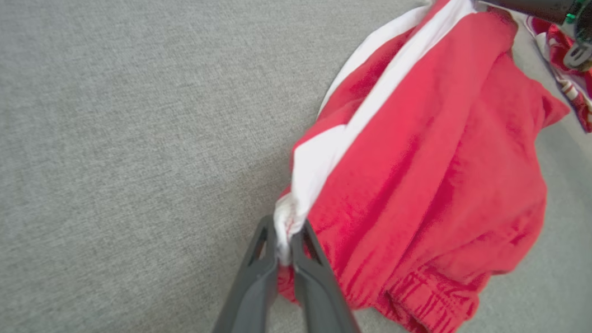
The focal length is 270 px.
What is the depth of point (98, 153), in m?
0.12
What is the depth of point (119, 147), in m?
0.13
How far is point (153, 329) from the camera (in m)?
0.11
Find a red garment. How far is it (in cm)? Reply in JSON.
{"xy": [426, 215], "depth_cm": 13.1}
